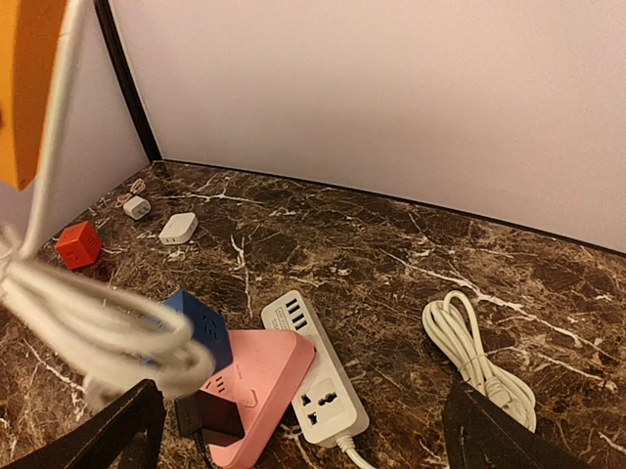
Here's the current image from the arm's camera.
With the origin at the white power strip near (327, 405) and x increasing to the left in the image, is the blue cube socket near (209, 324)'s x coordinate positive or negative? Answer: positive
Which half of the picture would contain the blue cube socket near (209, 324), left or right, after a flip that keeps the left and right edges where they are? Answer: left
